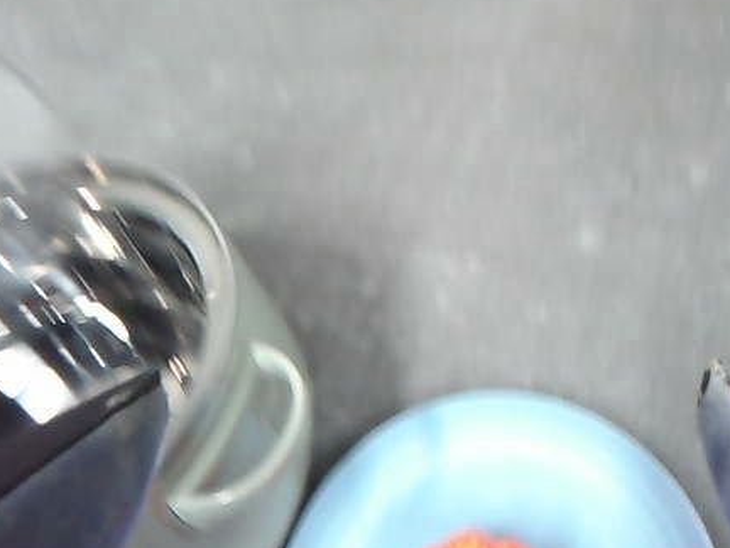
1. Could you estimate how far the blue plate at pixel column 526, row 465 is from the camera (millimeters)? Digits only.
394
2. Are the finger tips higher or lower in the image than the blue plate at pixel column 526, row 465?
higher
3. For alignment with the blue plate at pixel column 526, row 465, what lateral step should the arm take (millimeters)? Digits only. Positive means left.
-47
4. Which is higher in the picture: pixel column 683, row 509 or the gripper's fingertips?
the gripper's fingertips
